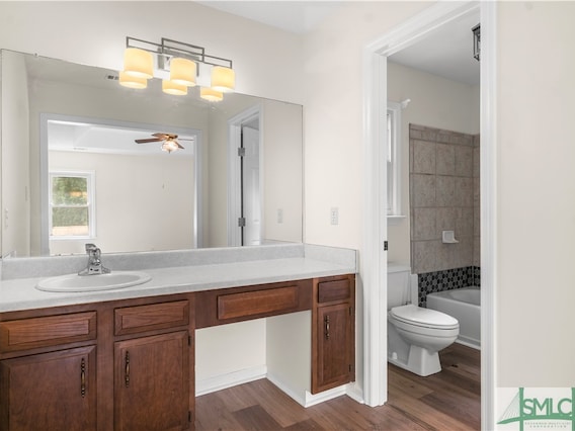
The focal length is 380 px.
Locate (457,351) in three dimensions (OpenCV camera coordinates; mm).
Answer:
(1377, 1108, 3125)

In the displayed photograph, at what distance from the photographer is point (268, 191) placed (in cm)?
266

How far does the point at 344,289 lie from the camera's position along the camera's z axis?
2231 mm

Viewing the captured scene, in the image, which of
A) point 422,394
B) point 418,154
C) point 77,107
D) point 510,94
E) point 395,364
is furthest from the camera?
point 418,154

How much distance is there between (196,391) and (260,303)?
85 centimetres

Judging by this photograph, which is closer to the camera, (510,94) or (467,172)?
(510,94)

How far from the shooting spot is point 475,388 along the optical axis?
2.46 meters

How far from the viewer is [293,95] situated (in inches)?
107

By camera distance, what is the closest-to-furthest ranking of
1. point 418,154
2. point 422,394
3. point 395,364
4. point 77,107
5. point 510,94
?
point 510,94 < point 77,107 < point 422,394 < point 395,364 < point 418,154

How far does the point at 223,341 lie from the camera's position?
2.42 meters

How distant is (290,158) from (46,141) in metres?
1.50

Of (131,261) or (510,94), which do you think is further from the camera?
(131,261)

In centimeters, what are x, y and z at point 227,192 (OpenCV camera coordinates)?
(-40, -15, 247)

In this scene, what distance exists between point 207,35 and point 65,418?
2.16 m

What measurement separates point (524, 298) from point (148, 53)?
2.20 m

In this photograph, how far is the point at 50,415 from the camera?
1412mm

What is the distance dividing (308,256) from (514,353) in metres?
1.37

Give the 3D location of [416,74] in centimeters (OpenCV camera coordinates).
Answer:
(114, -125, 339)

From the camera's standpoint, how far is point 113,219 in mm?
2077

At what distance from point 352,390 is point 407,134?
7.04 ft

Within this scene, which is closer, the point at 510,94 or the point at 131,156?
the point at 510,94

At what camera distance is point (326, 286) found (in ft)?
7.08

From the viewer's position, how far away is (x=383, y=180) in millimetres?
2215
